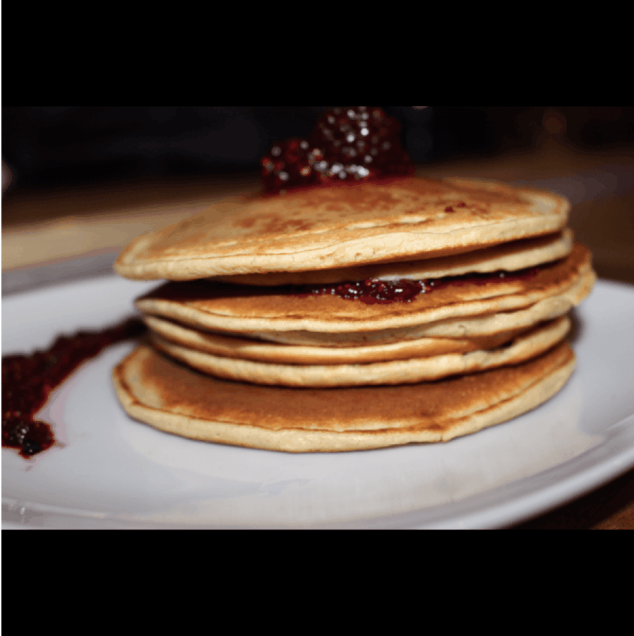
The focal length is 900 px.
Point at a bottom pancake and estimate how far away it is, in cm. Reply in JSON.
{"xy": [331, 409], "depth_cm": 23.4}
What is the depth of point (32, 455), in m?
0.234
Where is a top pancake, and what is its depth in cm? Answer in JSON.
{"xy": [344, 227], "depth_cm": 22.9}
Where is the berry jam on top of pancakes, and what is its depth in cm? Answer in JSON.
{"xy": [338, 151], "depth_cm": 27.1}
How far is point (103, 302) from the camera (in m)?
0.357
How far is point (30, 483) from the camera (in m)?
0.221
